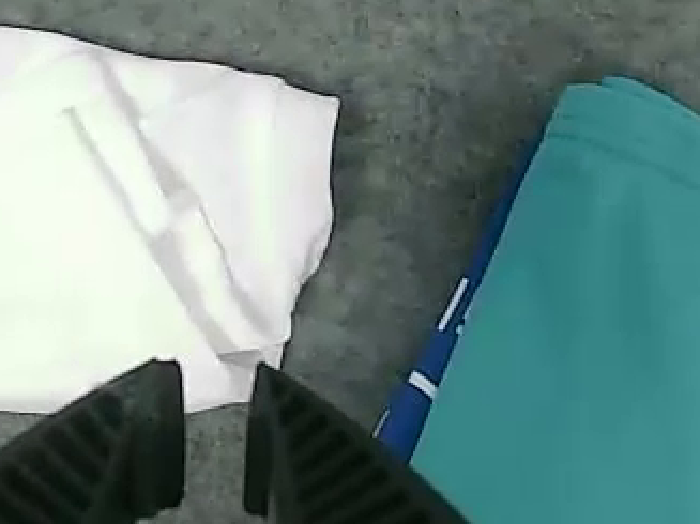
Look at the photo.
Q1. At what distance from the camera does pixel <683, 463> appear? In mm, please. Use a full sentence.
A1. From the lens, pixel <683, 463> is about 300 millimetres away.

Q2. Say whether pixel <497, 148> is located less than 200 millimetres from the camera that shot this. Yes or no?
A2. No.

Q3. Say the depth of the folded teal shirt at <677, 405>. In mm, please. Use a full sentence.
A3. The z-distance from the camera to the folded teal shirt at <677, 405> is 303 millimetres.

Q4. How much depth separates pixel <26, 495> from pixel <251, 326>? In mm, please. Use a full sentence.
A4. Taking pixel <26, 495> as the reference, pixel <251, 326> is farther away by 214 millimetres.

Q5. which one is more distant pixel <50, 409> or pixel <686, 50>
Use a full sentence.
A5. Of pixel <50, 409> and pixel <686, 50>, the one with the larger depth is pixel <686, 50>.

